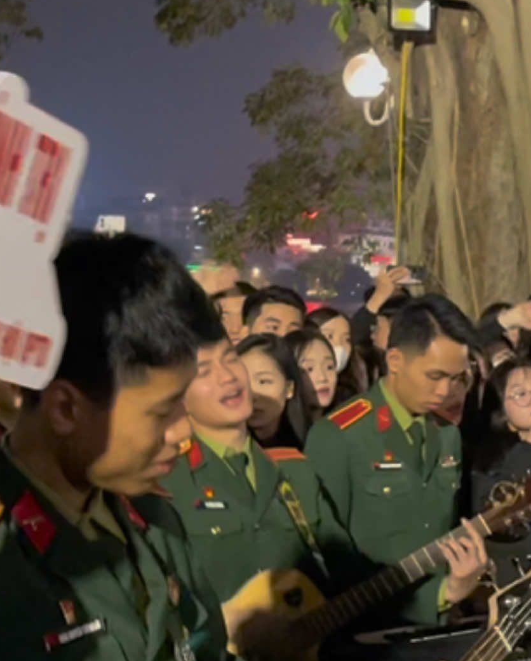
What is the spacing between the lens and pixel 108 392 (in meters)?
1.34

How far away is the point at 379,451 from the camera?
3370 millimetres

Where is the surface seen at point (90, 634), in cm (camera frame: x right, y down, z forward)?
(-19, 34, 129)

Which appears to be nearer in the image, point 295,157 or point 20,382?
point 20,382

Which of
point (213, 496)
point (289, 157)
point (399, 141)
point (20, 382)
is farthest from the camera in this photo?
point (289, 157)

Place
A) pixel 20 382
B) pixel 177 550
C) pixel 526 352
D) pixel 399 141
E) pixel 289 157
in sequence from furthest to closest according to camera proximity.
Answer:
pixel 289 157, pixel 399 141, pixel 526 352, pixel 177 550, pixel 20 382

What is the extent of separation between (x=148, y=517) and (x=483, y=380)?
3.49 m

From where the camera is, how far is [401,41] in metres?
7.61

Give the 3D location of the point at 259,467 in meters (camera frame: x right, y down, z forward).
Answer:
(-0.01, 0.33, 2.79)

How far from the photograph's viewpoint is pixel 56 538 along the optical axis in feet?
4.31

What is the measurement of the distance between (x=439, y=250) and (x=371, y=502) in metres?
5.52

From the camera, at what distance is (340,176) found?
16.8 m

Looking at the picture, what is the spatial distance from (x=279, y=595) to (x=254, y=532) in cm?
16

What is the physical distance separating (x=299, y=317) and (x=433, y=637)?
2055mm

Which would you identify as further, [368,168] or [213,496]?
[368,168]

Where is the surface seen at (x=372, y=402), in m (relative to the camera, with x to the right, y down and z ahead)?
(0.32, 0.21, 3.49)

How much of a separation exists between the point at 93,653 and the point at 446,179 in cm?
751

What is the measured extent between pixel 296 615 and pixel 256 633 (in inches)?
6.9

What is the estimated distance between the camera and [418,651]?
9.24 ft

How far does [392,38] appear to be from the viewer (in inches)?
309

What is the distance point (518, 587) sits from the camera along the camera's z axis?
2.18 metres

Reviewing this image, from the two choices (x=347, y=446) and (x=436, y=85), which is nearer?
(x=347, y=446)

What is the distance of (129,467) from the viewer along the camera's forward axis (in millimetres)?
1341
